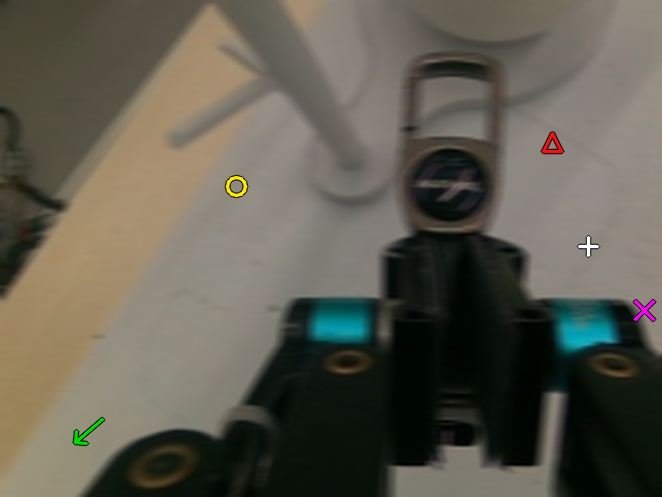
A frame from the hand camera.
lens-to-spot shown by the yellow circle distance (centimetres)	36.0
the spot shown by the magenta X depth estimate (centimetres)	28.6
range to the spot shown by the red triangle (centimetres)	31.7
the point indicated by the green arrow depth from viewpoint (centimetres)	35.6
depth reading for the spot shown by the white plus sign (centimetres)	30.0
